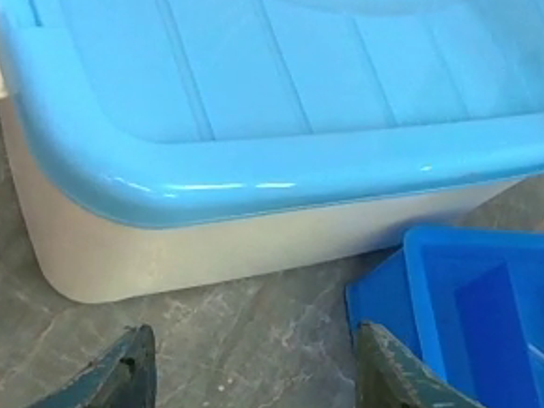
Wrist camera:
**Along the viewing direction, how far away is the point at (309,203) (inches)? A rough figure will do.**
Approximately 11 inches.

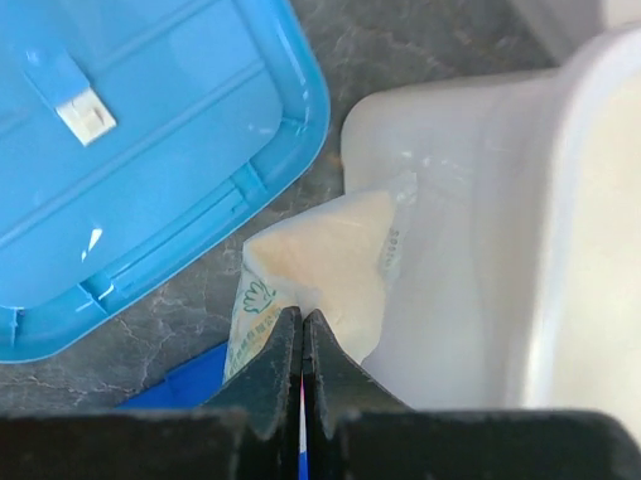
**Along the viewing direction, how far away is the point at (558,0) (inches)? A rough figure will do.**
Approximately 14 inches.

